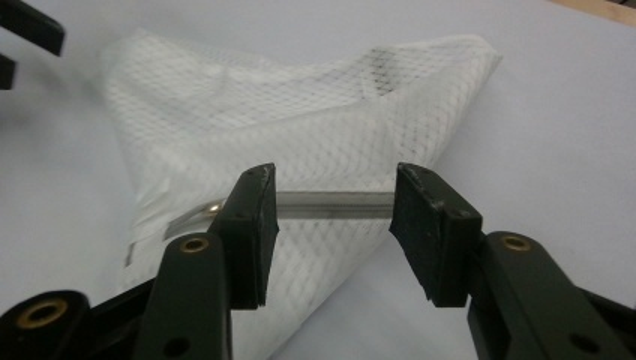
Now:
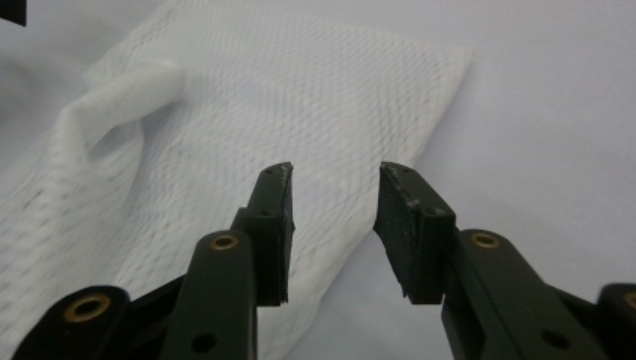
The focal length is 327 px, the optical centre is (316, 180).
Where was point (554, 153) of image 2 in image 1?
[594, 186]
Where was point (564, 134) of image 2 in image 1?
[606, 169]
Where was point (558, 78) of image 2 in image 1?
[606, 114]
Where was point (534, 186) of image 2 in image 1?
[572, 215]
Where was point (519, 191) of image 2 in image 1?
[557, 217]
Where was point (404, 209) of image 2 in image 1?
on the gripper
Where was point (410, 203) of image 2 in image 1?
on the gripper
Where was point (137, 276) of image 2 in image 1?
hidden
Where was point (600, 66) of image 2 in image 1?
out of view
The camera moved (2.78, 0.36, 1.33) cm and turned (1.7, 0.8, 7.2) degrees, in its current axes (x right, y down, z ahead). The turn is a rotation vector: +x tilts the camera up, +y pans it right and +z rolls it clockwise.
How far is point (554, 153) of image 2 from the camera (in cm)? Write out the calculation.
In image 1: (594, 186)
Lens distortion: small
Without the rotation = (594, 186) rotated by (-1.7, -0.8, -7.2) degrees = (585, 161)
Disparity in x = 585 - 554 = 31 px
Pixels from centre = 585 - 316 = 269 px
Depth = (focal length * move right - pixels from centre * move ahead) / disparity = (327 * 2.78 - 269 * 1.33) / 31 = (909.06 - 357.77) / 31 = 551.29 / 31 = 17.8 cm
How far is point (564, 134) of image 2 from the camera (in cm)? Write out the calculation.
In image 1: (606, 169)
Lens distortion: small
Without the rotation = (606, 169) rotated by (-1.7, -0.8, -7.2) degrees = (594, 143)
Disparity in x = 594 - 564 = 30 px
Pixels from centre = 594 - 316 = 278 px
Depth = (focal length * move right - pixels from centre * move ahead) / disparity = (327 * 2.78 - 278 * 1.33) / 30 = (909.06 - 369.74) / 30 = 539.32 / 30 = 18.0 cm
